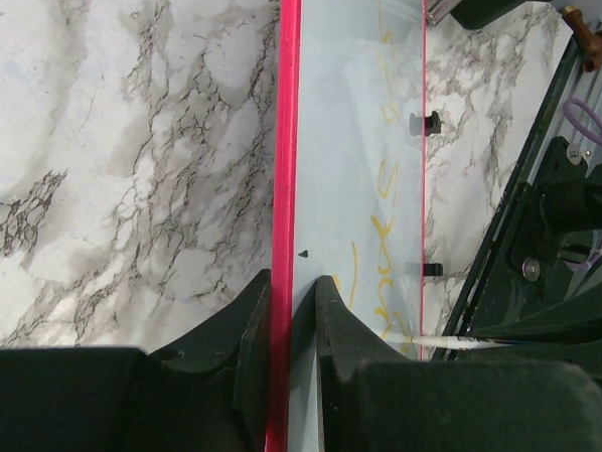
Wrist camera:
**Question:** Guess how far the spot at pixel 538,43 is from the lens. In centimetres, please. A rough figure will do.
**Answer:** 53

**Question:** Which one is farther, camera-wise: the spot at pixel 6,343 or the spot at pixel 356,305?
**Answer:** spot at pixel 6,343

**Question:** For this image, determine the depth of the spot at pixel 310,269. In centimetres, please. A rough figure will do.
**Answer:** 14

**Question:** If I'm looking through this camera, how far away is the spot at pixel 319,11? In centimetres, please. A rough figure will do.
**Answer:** 16

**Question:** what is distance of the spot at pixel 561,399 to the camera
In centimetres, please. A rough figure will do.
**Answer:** 3

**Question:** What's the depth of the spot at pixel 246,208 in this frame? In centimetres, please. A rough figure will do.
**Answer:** 35

